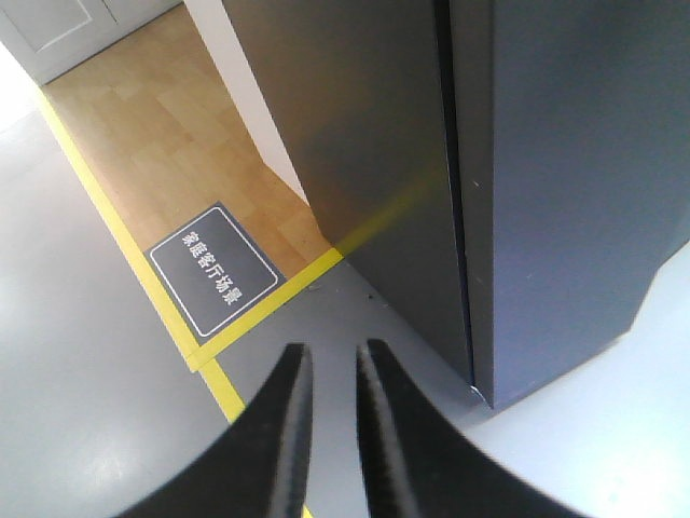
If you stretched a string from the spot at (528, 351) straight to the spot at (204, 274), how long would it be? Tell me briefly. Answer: Roughly 0.97m.
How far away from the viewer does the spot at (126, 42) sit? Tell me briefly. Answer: Its depth is about 2.49m.
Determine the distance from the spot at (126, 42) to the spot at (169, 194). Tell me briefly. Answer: They're about 1.08m apart.
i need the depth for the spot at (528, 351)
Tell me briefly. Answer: 1.00m or so.
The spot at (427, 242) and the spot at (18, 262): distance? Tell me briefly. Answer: Looks like 1.59m.
